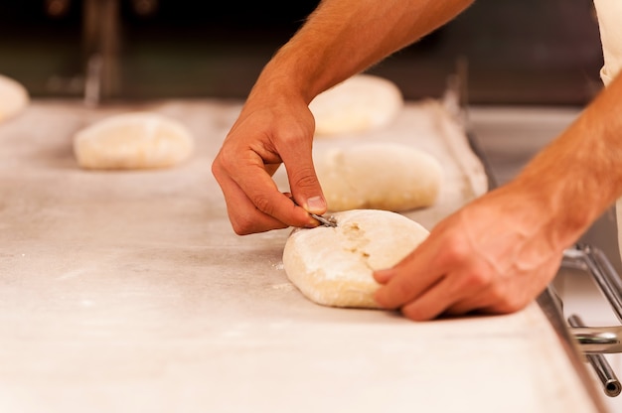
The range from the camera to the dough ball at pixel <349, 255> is 1.3 m.
